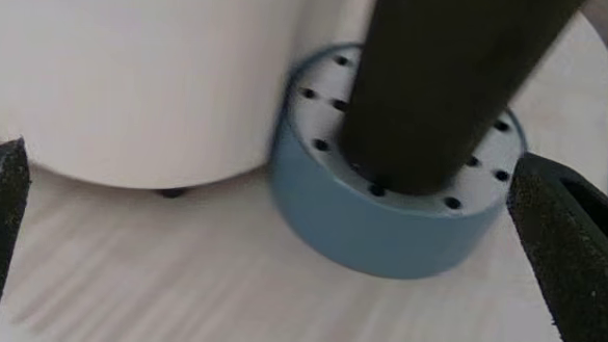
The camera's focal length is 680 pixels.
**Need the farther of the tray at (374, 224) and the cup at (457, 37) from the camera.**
tray

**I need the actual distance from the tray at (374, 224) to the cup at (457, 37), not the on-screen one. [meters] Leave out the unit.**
0.097

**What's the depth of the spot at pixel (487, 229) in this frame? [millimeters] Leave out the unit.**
339

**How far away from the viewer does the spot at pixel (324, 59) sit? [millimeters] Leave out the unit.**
366

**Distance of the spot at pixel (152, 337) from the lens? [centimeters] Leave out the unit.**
29.0

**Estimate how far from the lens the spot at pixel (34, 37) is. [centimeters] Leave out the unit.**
26.6

